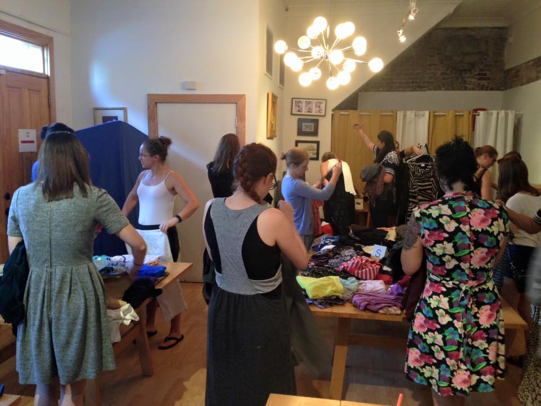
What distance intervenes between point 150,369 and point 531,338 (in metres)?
2.29

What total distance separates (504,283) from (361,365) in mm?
1363

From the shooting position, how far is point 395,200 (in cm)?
518

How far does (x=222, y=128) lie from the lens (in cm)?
468

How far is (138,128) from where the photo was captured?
4812 millimetres

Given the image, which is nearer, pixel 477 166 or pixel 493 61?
pixel 477 166

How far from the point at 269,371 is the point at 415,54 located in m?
6.74

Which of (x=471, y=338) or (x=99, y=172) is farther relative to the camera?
(x=99, y=172)

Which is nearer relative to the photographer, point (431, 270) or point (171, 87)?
point (431, 270)

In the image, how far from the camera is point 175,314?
3.32 metres

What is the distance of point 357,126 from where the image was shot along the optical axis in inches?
238

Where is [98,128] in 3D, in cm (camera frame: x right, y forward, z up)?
(-157, 396, 68)

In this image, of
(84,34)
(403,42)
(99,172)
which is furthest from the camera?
(403,42)

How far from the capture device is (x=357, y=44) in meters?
4.09

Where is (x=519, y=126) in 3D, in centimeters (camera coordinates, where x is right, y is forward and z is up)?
(366, 637, 113)

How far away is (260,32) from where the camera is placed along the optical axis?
4.61 m

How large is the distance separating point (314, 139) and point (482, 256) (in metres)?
4.86

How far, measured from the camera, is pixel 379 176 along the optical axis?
493 centimetres

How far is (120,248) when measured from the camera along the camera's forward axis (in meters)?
4.15

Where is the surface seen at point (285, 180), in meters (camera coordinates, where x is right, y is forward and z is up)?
(0.12, 3.36, 0.17)

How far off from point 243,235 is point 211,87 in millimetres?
3253

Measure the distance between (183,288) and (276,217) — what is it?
126 inches

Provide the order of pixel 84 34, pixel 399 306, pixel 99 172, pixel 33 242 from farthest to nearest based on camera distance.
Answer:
pixel 84 34 > pixel 99 172 > pixel 399 306 > pixel 33 242
